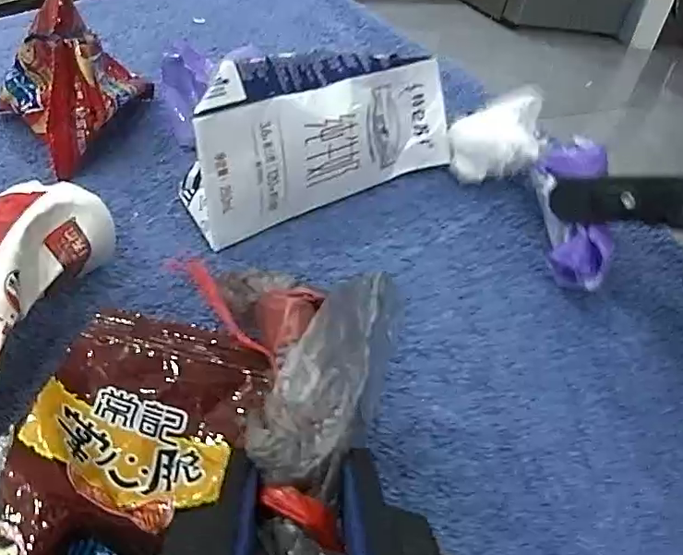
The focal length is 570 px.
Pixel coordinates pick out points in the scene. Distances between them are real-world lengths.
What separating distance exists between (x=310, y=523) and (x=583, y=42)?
270.0 centimetres

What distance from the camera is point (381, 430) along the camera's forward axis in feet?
0.58

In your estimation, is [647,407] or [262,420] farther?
[647,407]

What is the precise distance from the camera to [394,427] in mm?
180

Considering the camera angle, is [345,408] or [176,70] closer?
[345,408]

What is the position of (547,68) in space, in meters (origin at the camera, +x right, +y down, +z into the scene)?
(0.743, -0.751, 1.843)

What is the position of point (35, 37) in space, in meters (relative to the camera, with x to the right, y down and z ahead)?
(-0.127, -0.105, 0.201)

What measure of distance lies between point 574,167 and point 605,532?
5.92 inches

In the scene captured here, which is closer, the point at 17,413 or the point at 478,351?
the point at 17,413

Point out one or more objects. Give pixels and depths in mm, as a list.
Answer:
- blue rug [541,434]: 190 mm
- red pyramid packet [65,82]: 207 mm
- crumpled grey plastic bag [324,379]: 126 mm
- dark red snack packet [125,425]: 146 mm

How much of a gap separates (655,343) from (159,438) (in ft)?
0.71

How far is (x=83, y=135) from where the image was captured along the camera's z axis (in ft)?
0.72

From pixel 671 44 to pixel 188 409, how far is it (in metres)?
3.85

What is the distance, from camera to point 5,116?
25.0cm

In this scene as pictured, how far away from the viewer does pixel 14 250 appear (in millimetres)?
148

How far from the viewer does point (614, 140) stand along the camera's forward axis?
156.5 cm

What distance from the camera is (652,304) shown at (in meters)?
0.25

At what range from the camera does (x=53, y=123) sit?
21.4 centimetres
